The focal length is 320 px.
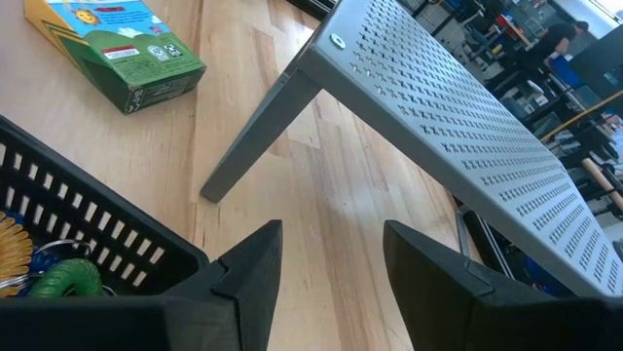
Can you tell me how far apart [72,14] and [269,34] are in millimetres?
244

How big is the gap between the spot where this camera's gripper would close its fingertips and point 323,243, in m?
0.163

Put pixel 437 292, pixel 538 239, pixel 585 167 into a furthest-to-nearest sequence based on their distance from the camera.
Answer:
pixel 585 167, pixel 538 239, pixel 437 292

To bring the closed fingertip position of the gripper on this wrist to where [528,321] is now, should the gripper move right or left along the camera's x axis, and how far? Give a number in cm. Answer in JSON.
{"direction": "right", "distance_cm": 2.2}

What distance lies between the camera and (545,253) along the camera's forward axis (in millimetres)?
185

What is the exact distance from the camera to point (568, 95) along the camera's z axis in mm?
2441

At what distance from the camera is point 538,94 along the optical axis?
9.447 ft

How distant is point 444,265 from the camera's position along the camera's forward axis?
7.2cm

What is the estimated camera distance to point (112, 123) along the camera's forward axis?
0.213 m

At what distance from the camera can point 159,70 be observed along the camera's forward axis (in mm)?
225

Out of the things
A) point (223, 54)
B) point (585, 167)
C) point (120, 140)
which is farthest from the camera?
point (585, 167)

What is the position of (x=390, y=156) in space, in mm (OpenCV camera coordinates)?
(111, -28, 428)

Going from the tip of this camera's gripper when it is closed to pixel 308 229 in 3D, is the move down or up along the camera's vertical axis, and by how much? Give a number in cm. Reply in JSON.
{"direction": "down", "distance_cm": 2.5}

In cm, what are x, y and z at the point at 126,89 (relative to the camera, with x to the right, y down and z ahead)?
(-12.1, -5.8, 20.7)

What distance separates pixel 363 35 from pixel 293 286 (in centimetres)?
17.3

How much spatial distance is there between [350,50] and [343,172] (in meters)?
0.192

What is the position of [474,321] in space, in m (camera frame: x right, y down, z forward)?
(0.031, 0.027, 0.059)

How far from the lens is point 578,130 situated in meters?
2.268

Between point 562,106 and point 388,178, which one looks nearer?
point 388,178

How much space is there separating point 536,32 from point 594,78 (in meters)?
1.170

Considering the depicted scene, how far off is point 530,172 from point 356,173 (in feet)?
0.533

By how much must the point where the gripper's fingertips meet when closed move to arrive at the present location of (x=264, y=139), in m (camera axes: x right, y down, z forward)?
(-0.035, -0.039, 0.067)

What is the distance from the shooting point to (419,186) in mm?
431

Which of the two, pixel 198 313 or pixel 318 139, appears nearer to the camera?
pixel 198 313

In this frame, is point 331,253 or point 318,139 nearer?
point 331,253

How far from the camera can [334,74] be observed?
0.142 m

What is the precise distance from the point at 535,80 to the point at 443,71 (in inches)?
133.57
